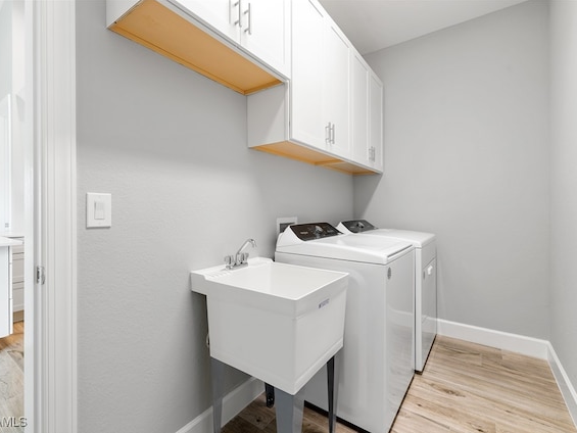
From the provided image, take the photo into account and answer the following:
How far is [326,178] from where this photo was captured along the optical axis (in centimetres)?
236

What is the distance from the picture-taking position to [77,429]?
2.91 ft

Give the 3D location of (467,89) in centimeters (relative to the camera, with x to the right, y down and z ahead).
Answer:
(143, -102, 230)

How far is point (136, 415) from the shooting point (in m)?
1.05

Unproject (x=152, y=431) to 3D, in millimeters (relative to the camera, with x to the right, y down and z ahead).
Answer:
(-533, 842, 1099)

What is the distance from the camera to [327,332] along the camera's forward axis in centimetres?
117

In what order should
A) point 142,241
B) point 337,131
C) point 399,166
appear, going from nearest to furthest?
point 142,241 < point 337,131 < point 399,166

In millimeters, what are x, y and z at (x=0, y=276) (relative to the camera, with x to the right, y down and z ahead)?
(-2135, 442, 2054)

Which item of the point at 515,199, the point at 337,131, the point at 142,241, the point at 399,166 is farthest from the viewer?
the point at 399,166

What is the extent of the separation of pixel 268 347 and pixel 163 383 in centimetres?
49

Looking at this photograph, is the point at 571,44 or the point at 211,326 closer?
the point at 211,326

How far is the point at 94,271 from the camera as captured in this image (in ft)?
3.02

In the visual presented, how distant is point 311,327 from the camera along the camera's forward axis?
1.04 meters

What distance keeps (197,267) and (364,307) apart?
0.79 meters

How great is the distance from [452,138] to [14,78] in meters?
3.67

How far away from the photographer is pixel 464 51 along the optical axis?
7.56 ft

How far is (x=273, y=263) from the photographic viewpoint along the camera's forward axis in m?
1.52

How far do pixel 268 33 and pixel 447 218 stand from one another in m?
2.01

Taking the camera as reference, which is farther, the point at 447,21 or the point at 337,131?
the point at 447,21

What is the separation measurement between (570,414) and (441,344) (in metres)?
0.81

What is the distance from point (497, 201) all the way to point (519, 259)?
454mm

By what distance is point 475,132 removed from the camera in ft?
7.46

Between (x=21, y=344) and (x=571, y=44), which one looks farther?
(x=21, y=344)
